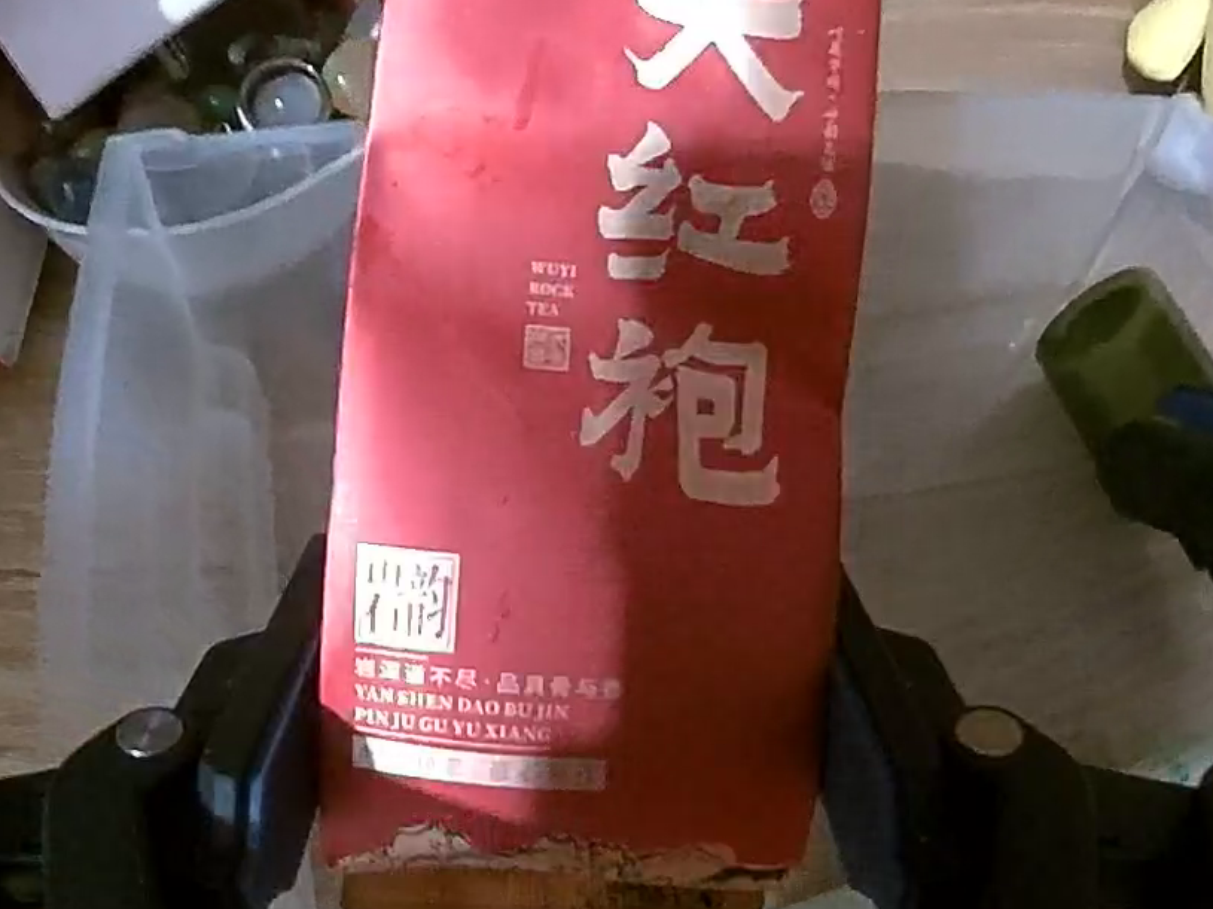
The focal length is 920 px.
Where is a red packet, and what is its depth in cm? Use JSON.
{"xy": [616, 152], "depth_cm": 9.2}
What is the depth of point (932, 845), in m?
0.065
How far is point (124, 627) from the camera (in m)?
0.107
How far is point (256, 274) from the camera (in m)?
0.179
